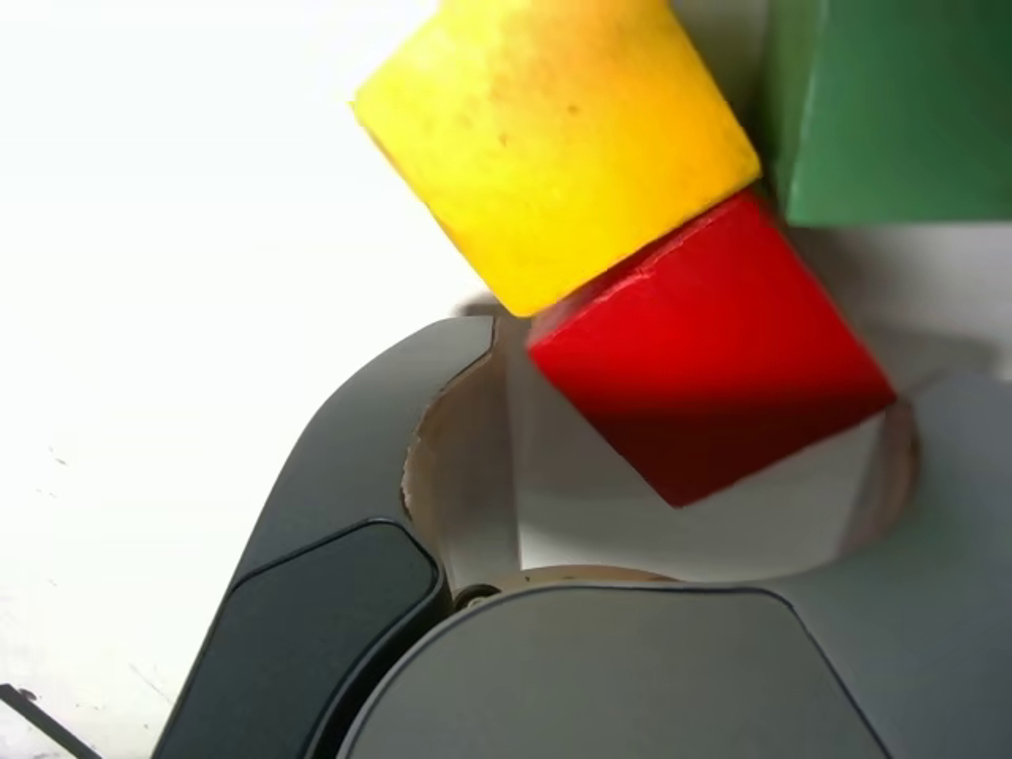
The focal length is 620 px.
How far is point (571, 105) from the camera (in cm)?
8.1
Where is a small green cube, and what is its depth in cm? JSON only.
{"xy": [895, 108], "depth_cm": 7.0}
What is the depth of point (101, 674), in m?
0.276
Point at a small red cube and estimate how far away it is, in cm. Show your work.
Location: (702, 369)
Edges: (605, 437), (823, 288)
Size in pixels = sqrt((823 - 605)^2 + (437 - 288)^2) = 264 px
True size: about 4.1 cm
Depth = focal length * true size / size in pixels = 620 * 4.1 / 264 = 9.6 cm
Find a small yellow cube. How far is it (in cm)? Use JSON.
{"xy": [557, 139], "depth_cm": 8.4}
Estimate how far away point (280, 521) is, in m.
0.077
